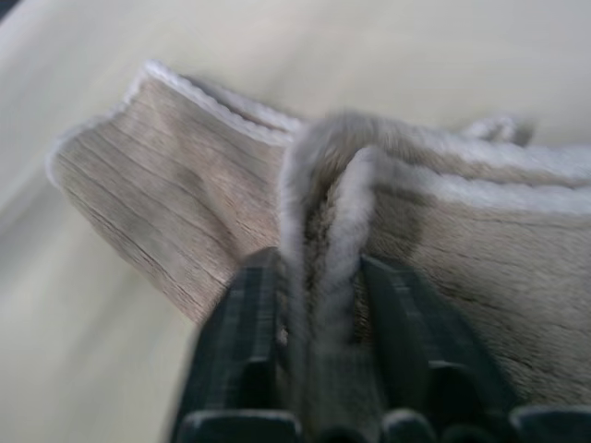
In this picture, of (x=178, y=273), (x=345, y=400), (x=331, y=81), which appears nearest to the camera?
(x=345, y=400)

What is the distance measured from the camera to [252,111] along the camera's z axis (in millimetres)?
190

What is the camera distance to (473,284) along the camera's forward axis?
0.096 meters

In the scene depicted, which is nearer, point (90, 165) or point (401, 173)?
point (401, 173)

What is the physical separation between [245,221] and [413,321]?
0.090m

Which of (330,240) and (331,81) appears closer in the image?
(330,240)

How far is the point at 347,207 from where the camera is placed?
99 millimetres

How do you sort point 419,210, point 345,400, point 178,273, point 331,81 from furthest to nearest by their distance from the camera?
1. point 331,81
2. point 178,273
3. point 419,210
4. point 345,400

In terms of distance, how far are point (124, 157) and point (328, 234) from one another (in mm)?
157

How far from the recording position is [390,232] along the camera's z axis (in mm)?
106

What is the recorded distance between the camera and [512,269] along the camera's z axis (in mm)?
102

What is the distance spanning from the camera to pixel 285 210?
99 millimetres

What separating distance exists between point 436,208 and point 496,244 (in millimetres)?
18

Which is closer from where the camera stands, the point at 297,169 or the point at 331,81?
the point at 297,169

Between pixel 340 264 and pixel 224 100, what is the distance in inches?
5.70

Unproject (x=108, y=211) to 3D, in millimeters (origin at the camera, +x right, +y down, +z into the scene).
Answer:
(-95, -5, 188)

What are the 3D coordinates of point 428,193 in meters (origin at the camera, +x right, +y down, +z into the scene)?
(0.039, -0.008, 0.105)

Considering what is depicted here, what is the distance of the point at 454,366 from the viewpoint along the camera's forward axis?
0.201 feet

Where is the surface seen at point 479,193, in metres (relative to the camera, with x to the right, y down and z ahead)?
(0.052, -0.008, 0.101)

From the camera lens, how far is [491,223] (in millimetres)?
98

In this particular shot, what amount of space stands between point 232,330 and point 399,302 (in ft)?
0.107

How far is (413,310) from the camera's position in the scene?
6.9 centimetres

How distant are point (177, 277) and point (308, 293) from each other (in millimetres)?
82
